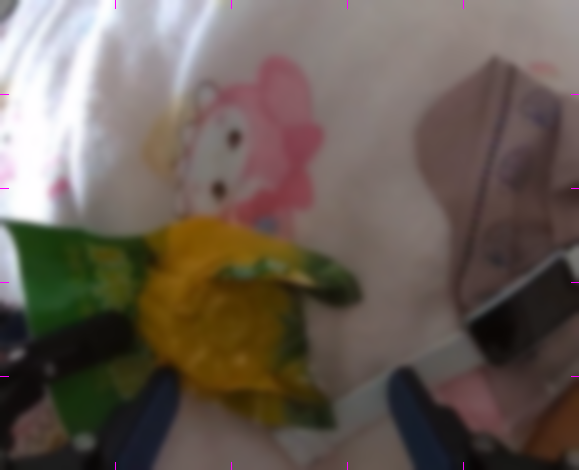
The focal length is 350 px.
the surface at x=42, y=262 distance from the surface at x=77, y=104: 9.8 centimeters
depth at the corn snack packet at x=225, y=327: 10.3 centimeters
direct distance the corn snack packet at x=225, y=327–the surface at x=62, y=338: 5.2 centimeters
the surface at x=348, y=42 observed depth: 11.6 centimeters
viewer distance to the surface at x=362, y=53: 11.4 centimeters
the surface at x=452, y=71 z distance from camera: 10.4 centimeters
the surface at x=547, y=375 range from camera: 8.0 centimeters
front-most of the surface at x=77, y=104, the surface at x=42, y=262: the surface at x=42, y=262
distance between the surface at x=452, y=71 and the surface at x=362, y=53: 3.3 centimeters
